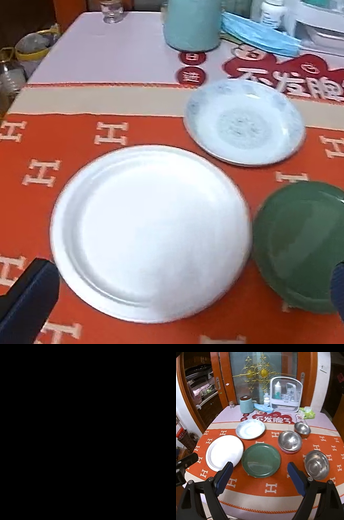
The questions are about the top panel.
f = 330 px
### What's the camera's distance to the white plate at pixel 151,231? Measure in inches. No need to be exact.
15 in

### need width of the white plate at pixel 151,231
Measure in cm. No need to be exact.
23 cm

